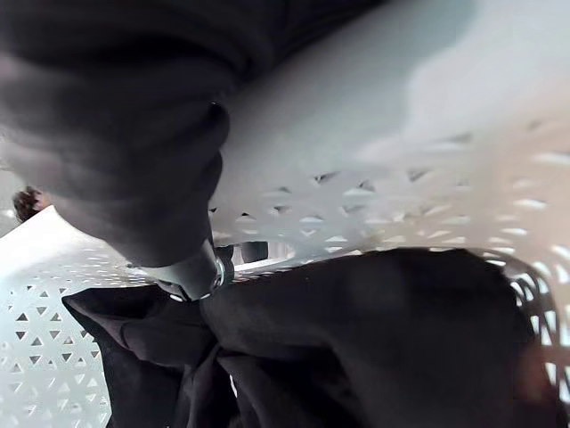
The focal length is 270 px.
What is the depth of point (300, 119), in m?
0.061
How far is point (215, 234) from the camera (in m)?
0.113
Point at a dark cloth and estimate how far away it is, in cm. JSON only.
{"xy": [116, 85], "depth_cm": 3.7}
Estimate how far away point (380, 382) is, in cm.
12.8
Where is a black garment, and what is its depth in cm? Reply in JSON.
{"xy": [401, 338], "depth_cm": 13.0}
